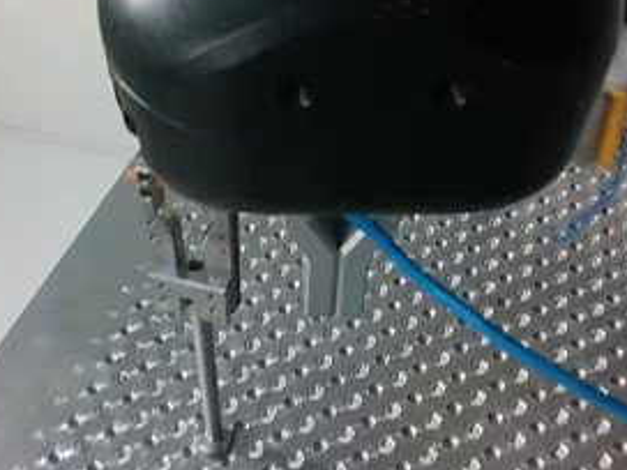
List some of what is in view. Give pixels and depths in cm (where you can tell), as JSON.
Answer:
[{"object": "blue cable", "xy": [496, 332]}, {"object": "clip post", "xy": [206, 378], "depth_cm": 29.6}]

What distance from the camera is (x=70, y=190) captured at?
5.022 feet

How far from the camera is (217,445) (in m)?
0.329

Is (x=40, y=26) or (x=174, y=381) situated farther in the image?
(x=40, y=26)

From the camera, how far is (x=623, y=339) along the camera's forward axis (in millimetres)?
395

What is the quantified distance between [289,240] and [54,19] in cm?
115.9

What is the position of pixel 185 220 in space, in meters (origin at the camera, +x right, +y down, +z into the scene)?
(-0.083, -0.010, 0.451)

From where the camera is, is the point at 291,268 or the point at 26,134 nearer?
the point at 291,268

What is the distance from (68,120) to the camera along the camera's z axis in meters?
1.577

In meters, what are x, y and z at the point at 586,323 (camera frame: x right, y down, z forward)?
(0.154, 0.050, 0.402)

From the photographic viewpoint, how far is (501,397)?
364 millimetres

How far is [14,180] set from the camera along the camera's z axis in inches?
60.80

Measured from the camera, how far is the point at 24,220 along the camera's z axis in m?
1.458

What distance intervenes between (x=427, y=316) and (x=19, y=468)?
0.229 meters

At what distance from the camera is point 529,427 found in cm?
35.2

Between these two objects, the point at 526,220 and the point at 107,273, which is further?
the point at 526,220

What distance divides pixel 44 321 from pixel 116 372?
0.058 metres

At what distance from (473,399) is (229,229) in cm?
19.3
